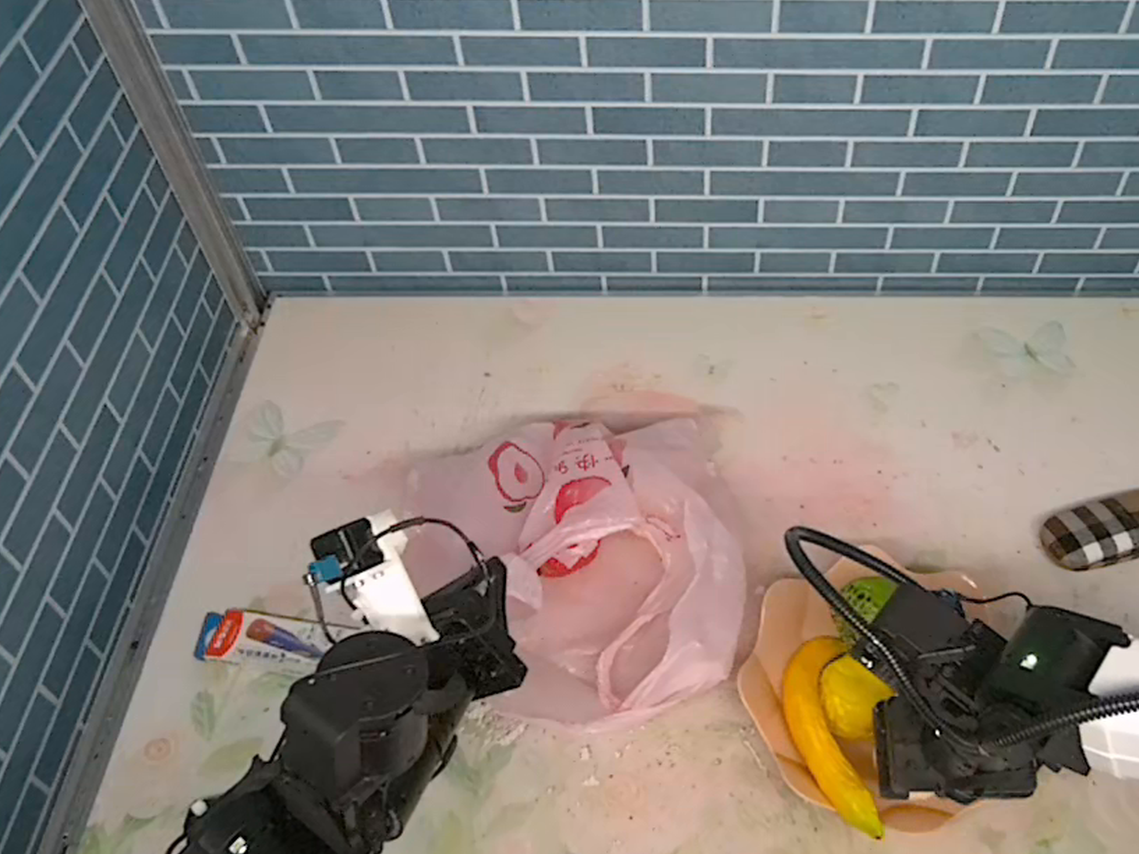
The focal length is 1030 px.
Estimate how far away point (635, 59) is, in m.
1.023
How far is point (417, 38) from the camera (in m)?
1.004
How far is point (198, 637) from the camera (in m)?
0.952
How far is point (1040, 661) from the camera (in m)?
0.582
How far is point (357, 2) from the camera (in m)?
0.978
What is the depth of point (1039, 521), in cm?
102.9
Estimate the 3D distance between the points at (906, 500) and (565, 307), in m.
0.470
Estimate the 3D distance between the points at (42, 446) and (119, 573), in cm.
17.5
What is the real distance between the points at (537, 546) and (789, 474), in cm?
31.8
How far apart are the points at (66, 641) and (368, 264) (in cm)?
52.5
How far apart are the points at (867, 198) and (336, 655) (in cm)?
80.9
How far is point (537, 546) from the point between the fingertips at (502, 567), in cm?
11.7
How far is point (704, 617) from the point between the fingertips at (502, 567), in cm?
19.1
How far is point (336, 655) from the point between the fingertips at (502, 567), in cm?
20.4
